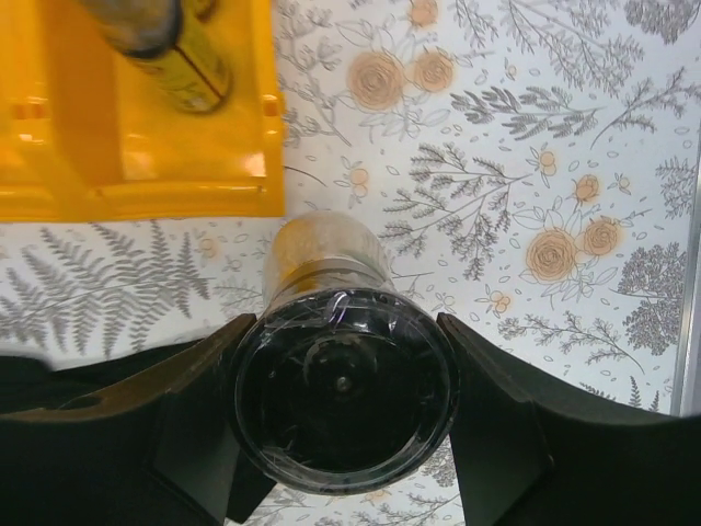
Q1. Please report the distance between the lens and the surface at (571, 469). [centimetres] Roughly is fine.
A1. approximately 6 cm

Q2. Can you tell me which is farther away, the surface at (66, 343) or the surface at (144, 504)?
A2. the surface at (66, 343)

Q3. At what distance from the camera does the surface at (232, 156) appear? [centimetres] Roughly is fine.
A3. approximately 29 cm

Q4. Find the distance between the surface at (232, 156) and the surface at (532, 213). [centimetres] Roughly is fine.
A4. approximately 22 cm

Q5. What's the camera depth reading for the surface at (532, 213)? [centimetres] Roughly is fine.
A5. approximately 32 cm

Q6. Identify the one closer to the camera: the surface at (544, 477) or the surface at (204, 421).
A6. the surface at (544, 477)

